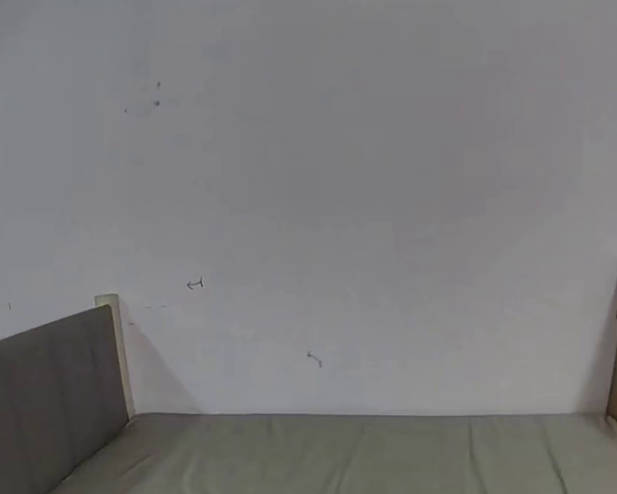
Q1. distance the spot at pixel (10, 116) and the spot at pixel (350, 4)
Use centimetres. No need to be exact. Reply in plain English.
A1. The distance of the spot at pixel (10, 116) from the spot at pixel (350, 4) is about 113 cm.

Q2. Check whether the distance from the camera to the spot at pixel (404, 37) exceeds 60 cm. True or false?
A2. True.

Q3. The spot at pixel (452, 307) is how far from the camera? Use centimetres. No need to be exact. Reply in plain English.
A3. Looking through the camera, the spot at pixel (452, 307) is about 112 cm away.

